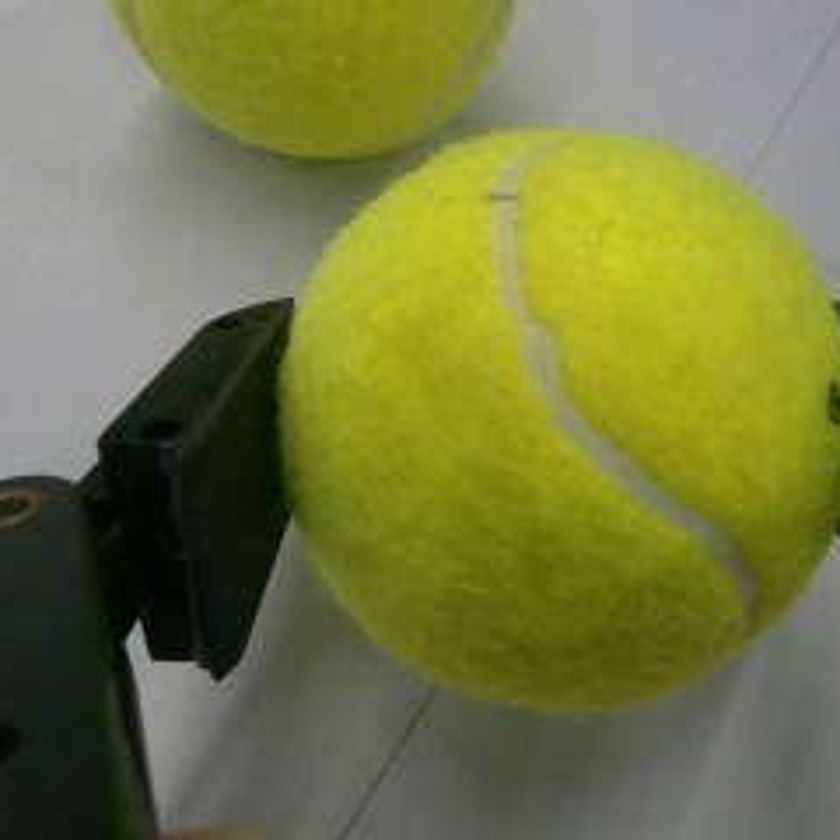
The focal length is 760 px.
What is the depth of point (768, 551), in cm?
7.7
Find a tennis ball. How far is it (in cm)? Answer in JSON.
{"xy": [568, 390], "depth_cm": 7.1}
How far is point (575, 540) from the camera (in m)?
0.072
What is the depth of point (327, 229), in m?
0.140
